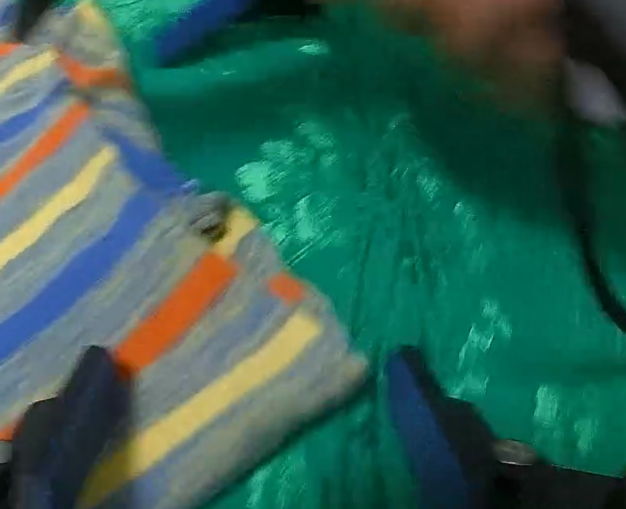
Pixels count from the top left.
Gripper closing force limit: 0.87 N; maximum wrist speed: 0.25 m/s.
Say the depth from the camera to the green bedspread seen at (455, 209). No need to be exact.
about 5 inches
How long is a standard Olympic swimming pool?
50 metres
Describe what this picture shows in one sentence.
A gripper's dark jaws reach toward a grey knitted item with blue, orange and yellow stripes lying on a shiny green surface, with a blurry shape and a dark cord in the background.
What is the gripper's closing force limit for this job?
0.87 N
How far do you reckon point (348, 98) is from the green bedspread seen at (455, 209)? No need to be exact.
about 2 inches
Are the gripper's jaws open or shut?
The jaws are open.
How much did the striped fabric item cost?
The photo can't show what it cost.
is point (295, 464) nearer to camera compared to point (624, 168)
yes
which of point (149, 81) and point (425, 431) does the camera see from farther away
point (149, 81)
